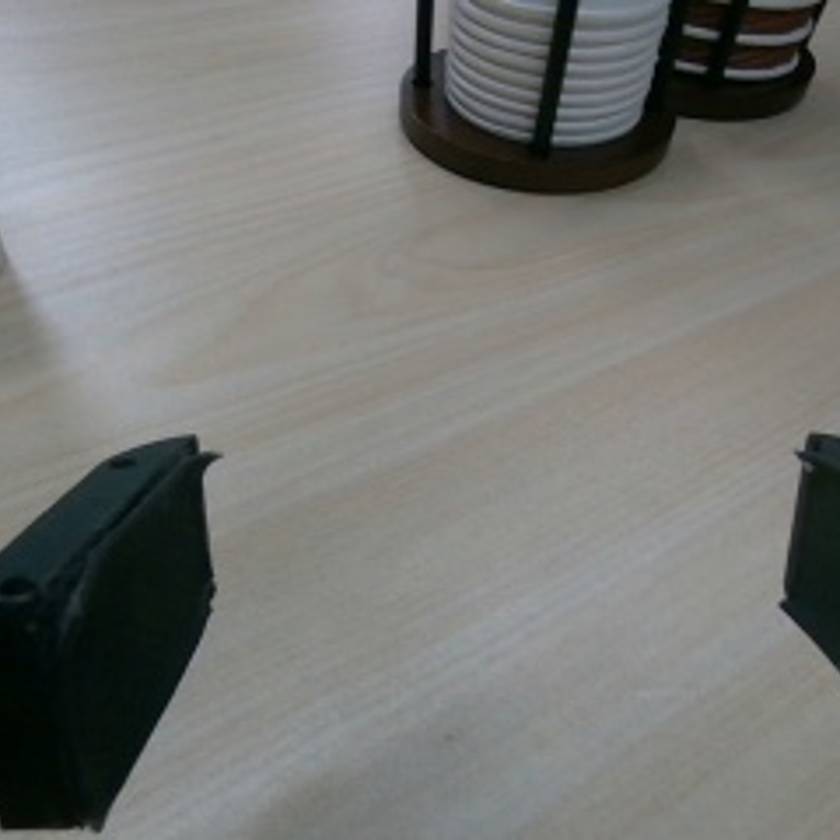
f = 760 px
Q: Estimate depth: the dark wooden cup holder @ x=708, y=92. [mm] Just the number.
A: 311
